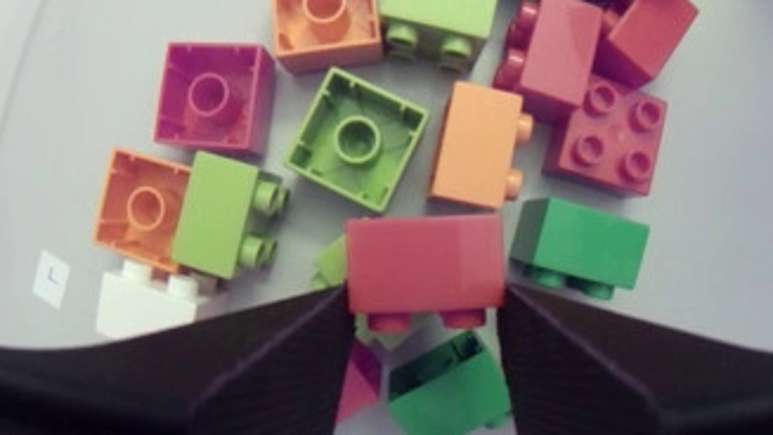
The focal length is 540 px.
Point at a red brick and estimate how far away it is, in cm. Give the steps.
Position in the image: (426, 261)
Endpoints: (345, 275), (504, 270)
Apparent span = √((504 - 345)² + (275 - 270)²) = 159 px
Real span ≈ 3.1 cm
Depth = focal length × real span / apparent span = 540 × 3.1 / 159 = 10.5 cm
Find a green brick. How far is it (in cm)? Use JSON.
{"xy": [447, 388], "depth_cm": 13.3}
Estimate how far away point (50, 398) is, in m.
0.035
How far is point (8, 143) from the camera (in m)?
0.165
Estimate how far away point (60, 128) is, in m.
0.167
